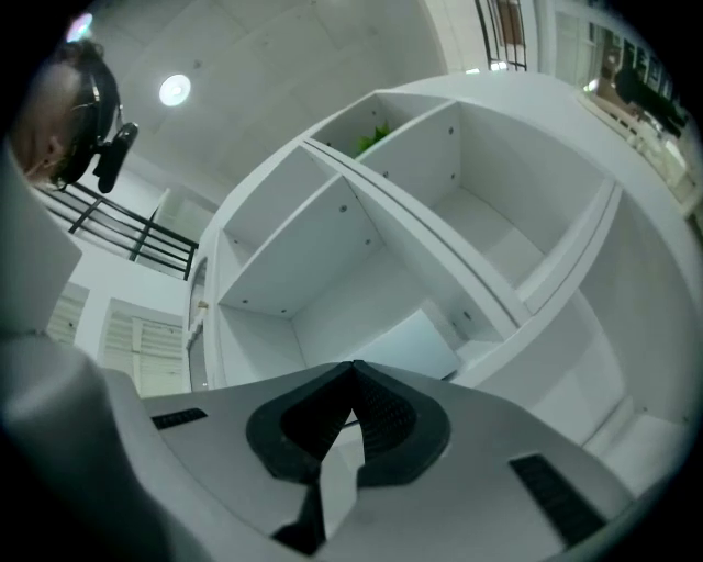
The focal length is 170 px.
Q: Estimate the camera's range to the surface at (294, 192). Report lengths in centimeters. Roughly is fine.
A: 51
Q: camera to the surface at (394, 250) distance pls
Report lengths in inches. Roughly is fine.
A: 14
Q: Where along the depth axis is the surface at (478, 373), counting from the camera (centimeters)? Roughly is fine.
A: 10
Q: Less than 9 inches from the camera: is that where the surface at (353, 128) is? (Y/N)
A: N
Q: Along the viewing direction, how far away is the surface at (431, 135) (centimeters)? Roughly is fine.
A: 24
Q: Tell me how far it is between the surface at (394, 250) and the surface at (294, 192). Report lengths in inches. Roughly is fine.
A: 16
